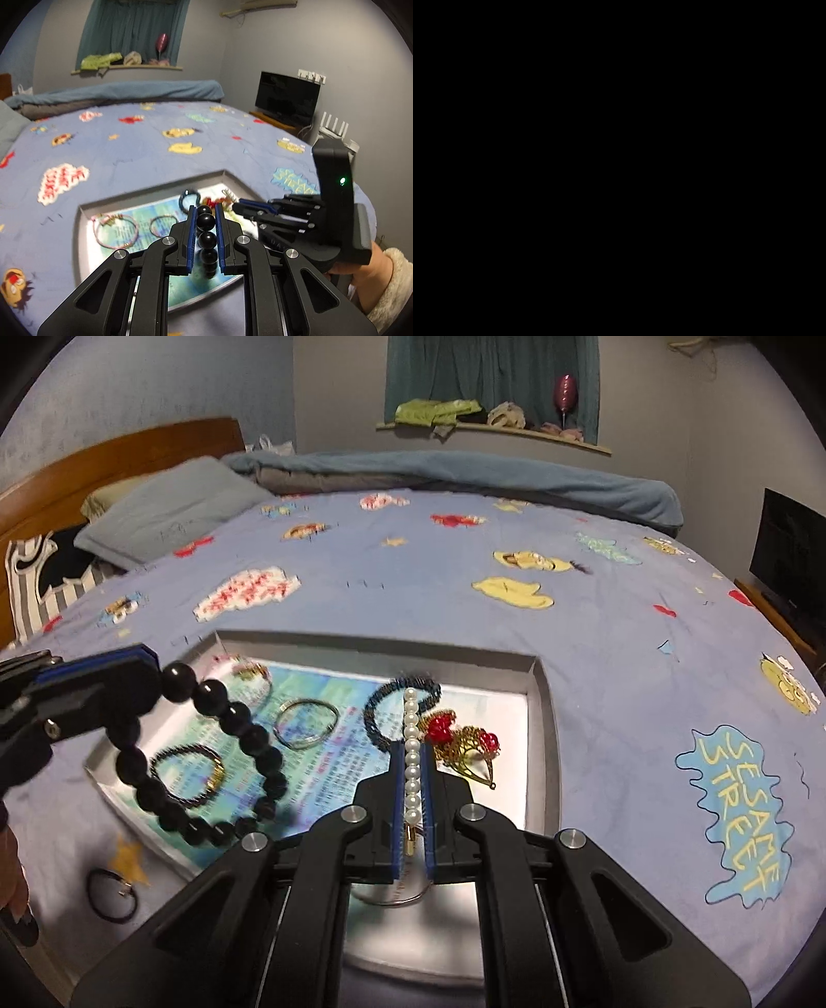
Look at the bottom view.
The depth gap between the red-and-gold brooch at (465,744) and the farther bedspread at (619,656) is 7 centimetres.
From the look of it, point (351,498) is 86 centimetres from the camera.
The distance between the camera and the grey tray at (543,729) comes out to 17 centimetres.
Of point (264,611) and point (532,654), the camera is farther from point (264,611).
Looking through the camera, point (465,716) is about 21 centimetres away.
